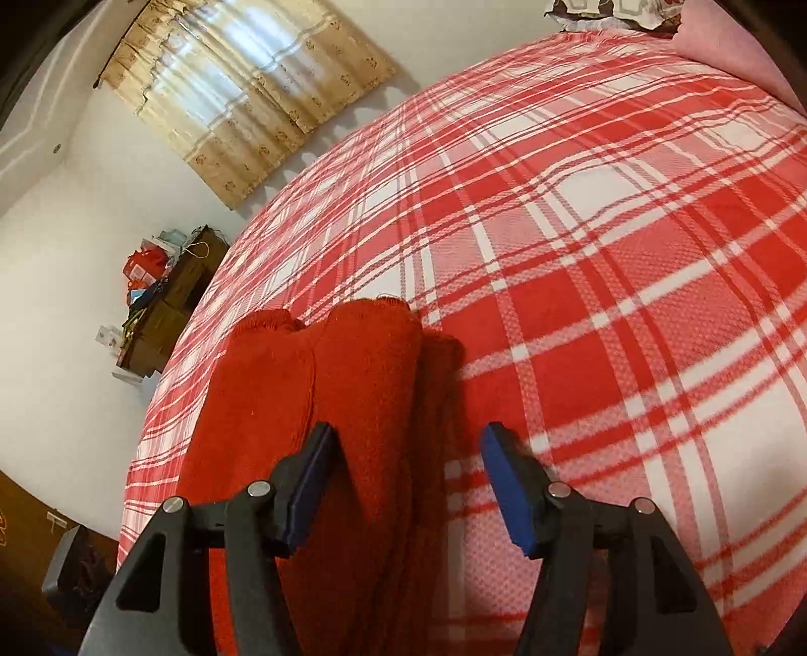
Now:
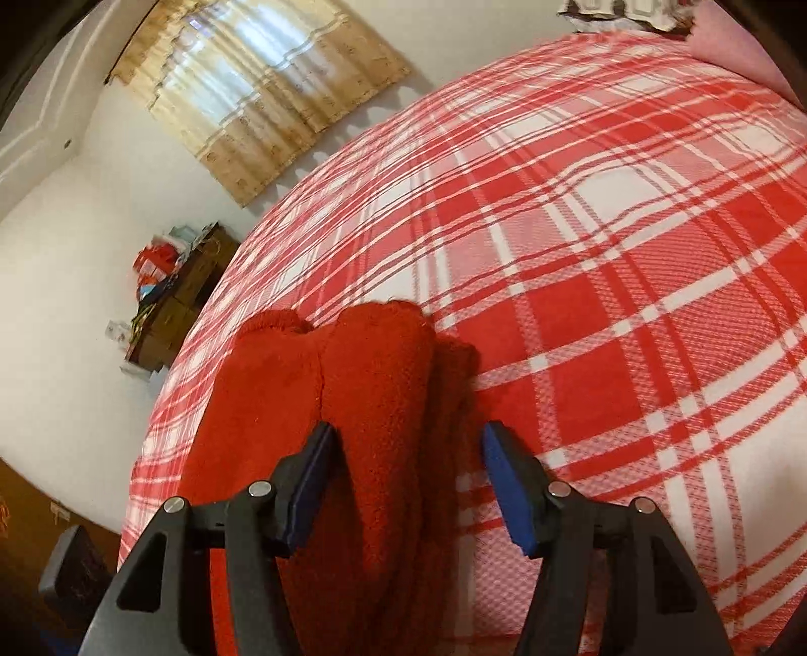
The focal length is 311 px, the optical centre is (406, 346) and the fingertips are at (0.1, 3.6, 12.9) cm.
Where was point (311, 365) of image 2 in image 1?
[305, 363]
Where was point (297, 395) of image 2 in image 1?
[291, 393]
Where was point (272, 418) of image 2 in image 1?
[267, 414]
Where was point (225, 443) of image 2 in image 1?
[221, 441]
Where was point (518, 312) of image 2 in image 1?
[500, 306]
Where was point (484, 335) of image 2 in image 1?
[468, 328]
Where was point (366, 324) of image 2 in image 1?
[357, 321]
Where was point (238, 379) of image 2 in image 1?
[233, 378]
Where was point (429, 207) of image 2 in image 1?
[416, 208]
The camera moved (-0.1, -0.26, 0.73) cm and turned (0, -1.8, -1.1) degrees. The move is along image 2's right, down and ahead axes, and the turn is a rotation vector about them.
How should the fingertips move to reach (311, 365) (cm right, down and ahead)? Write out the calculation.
In image 1: (305, 363)
Lens distortion: small
Corrected for the turn = (305, 363) rotated by (0, 1.8, 1.1) degrees = (315, 361)
Disparity in x = 315 - 311 = 4 px, too small to triangulate
Depth ≈ 14.7 cm
Right of the camera = (x - centre x) * depth / focal length = (311 - 406) * 14.7 / 311 = -4.5 cm
Down from the camera = (y - centre y) * depth / focal length = (365 - 346) * 14.7 / 311 = 0.9 cm
Offset = (right, down, depth) - fingertips = (-4.5, 0.9, 14.7) - (0.1, 3.6, 12.9) = (-4.6, -2.7, 1.8) cm
If I closed now, would that point be between the fingertips? no
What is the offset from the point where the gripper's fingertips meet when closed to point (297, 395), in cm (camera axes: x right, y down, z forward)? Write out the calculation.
In image 1: (291, 393)
Lens distortion: small
Corrected for the turn = (291, 393) rotated by (0, 1.8, 1.1) degrees = (301, 390)
Disparity in y = 390 - 395 = -5 px, too small to triangulate
Depth ≈ 14.0 cm
Right of the camera ≈ -5.1 cm
Down from the camera ≈ 2.3 cm
Offset = (right, down, depth) - fingertips = (-5.1, 2.3, 14.0) - (0.1, 3.6, 12.9) = (-5.2, -1.3, 1.1) cm
If I closed now, would that point be between the fingertips? no
